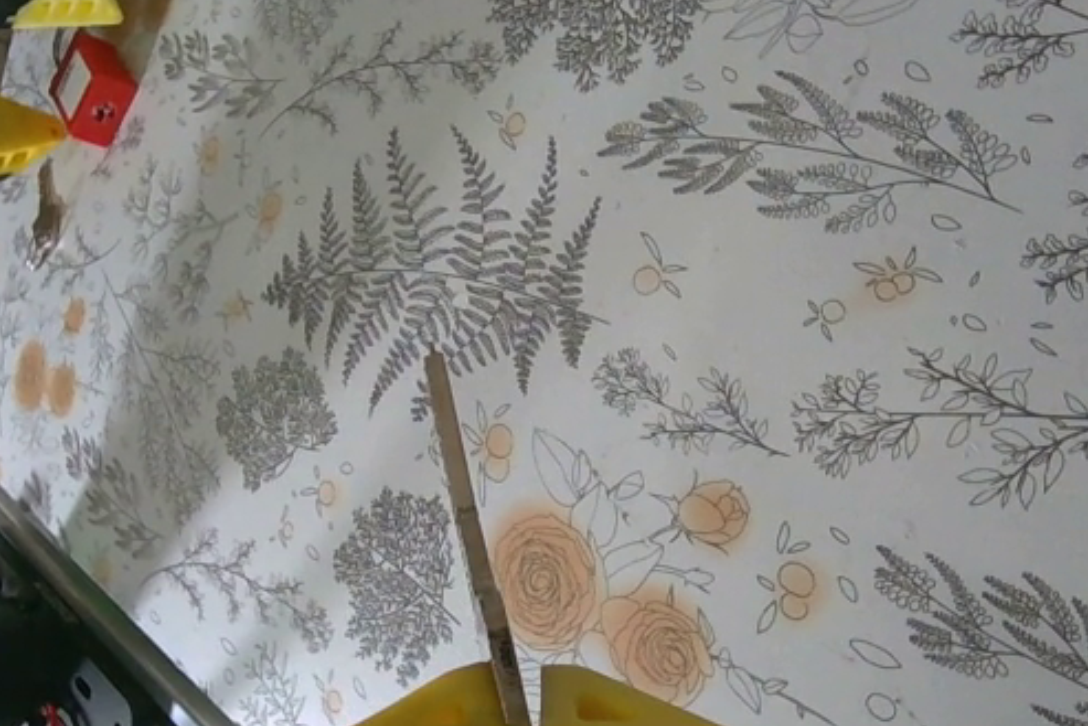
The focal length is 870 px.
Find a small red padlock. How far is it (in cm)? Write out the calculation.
Pixel: (96, 89)
Edges: (69, 131), (114, 48)
Span in the image = sqrt((114 - 69)**2 + (131 - 48)**2) = 94 px
Real span ~ 4.9 cm
Distance = focal length * real span / span in the image = 870 * 4.9 / 94 = 45.4 cm
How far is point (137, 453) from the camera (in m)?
0.394
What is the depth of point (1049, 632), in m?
0.171
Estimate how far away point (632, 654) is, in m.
0.229
